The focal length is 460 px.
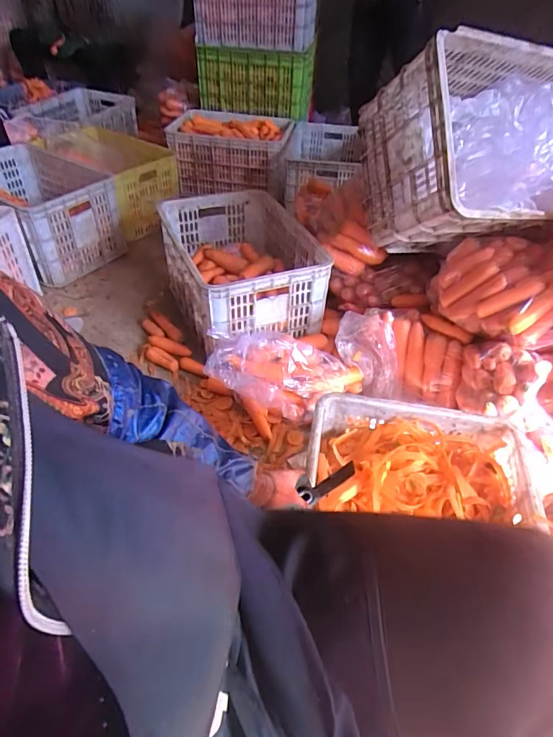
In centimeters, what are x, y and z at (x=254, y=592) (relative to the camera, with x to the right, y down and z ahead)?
(-1.5, 15.7, 32.1)

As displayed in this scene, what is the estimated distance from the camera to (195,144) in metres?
1.923

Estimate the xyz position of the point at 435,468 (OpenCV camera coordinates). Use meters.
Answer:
(0.275, 0.173, 0.788)

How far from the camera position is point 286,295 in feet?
3.932

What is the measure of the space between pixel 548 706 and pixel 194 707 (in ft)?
0.702

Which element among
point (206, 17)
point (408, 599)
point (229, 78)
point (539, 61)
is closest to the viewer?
point (408, 599)

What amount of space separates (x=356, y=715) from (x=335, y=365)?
897 millimetres

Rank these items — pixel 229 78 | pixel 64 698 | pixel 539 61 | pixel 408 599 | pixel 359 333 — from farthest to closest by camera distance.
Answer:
1. pixel 229 78
2. pixel 359 333
3. pixel 539 61
4. pixel 408 599
5. pixel 64 698

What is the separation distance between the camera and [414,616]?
29.6 centimetres

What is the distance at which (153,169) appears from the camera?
1.758 metres

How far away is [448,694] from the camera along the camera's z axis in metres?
0.283

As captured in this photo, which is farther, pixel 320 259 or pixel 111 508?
pixel 320 259

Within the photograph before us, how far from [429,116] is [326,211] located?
48.5cm

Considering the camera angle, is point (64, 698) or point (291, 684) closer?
point (64, 698)

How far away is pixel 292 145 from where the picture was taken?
2.201 metres

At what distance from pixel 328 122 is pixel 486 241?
1.370 m

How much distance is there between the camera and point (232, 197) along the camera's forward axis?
147.8 centimetres

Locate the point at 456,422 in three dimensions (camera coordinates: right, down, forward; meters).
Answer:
(0.320, 0.096, 0.808)

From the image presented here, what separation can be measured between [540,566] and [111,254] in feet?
5.587

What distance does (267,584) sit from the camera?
0.325 metres

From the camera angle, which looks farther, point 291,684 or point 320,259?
point 320,259

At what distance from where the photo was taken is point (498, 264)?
0.975 m

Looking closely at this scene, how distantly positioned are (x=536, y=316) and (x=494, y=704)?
0.842m
